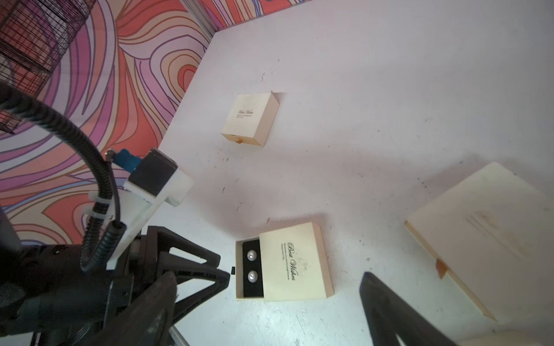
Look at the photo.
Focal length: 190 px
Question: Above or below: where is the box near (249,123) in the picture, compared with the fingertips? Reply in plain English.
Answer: In the picture, the box near (249,123) is above the fingertips.

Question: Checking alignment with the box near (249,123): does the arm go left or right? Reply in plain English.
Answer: In the photo, the box near (249,123) is found to the left of the gripper.

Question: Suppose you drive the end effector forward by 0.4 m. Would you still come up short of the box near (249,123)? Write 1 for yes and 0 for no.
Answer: 0

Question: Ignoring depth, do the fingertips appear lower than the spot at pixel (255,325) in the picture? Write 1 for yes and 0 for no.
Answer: 0.

